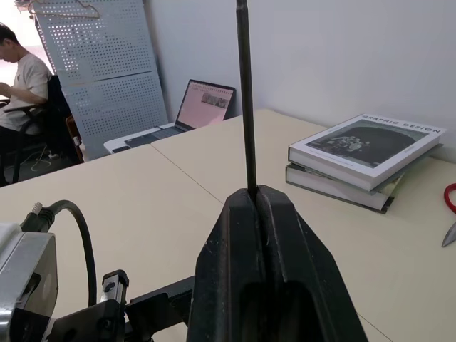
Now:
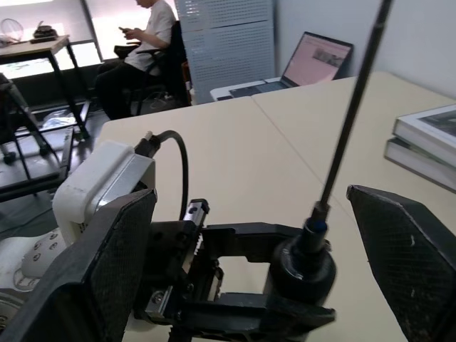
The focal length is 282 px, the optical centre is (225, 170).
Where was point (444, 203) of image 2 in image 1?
[343, 213]
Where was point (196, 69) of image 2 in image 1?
[83, 123]
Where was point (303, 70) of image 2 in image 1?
[194, 114]
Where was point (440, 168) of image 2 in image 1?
[332, 183]
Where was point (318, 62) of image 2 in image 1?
[207, 105]
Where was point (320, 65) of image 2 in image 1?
[210, 107]
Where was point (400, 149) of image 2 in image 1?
[297, 172]
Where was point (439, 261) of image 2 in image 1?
on the gripper
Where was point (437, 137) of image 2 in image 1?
[323, 157]
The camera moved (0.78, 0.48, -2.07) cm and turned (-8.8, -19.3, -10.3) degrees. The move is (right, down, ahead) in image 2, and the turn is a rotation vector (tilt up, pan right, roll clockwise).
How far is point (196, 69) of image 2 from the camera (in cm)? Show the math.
In image 1: (83, 123)
Lens distortion: small
Without the rotation = (83, 123) rotated by (8.8, 19.3, 10.3) degrees = (198, 68)
Parallax in x = 198 - 196 = 2 px, too small to triangulate
Depth ~ 147.4 cm
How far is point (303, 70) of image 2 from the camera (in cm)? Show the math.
In image 1: (194, 114)
Lens distortion: small
Without the rotation = (194, 114) rotated by (8.8, 19.3, 10.3) degrees = (306, 69)
Parallax in x = 306 - 303 = 3 px, too small to triangulate
Depth ~ 106.4 cm
